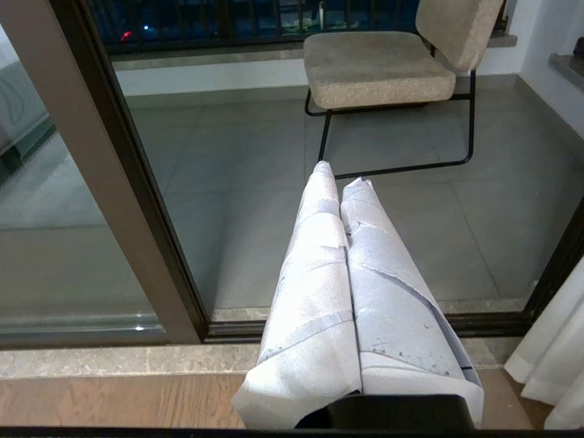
the surface at (107, 146) vs the surface at (153, 275) nearer: surface at (107, 146)
pixel of the door: (115, 183)
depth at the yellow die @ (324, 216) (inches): no yellow die in view
